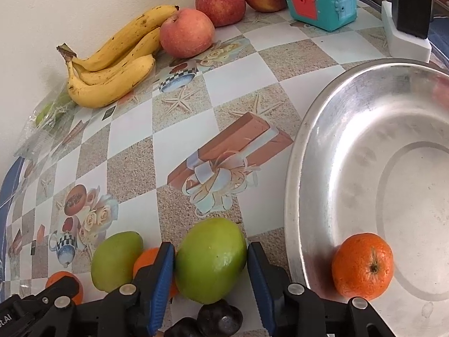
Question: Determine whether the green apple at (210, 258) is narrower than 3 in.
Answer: yep

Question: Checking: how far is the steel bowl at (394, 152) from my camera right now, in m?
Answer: 0.115 m

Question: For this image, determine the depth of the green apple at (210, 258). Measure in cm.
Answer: 10.9 cm

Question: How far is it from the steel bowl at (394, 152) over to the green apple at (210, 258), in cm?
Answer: 14.6 cm

